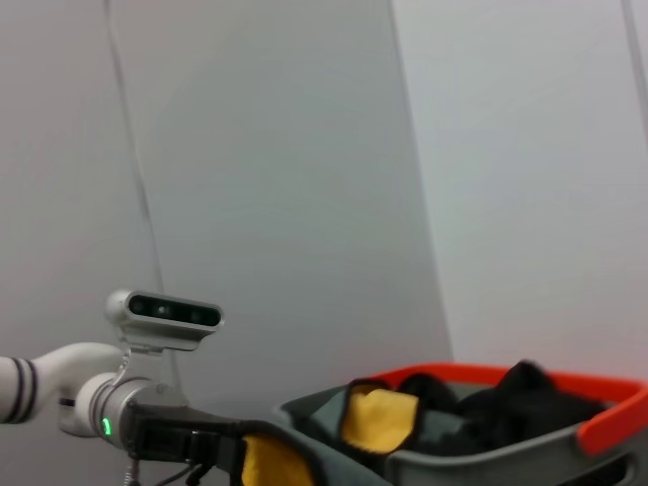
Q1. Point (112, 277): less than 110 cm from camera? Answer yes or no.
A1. Yes.

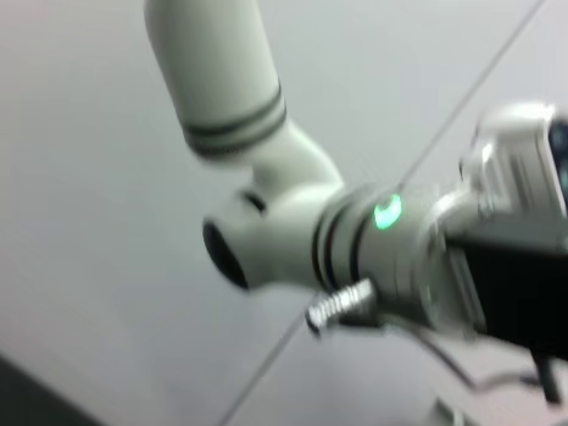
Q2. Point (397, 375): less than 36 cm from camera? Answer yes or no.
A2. No.

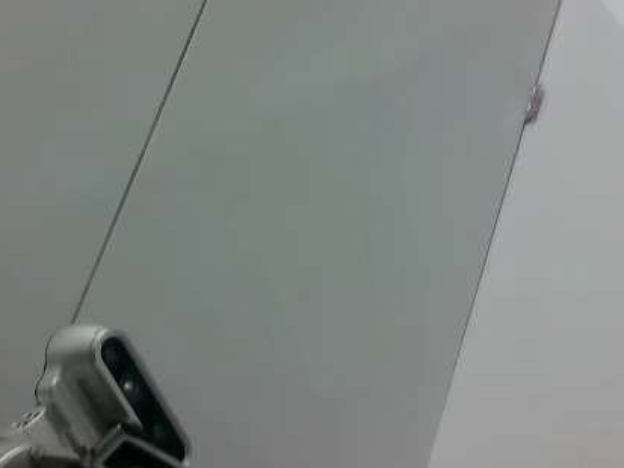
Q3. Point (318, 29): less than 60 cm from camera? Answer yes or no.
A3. No.

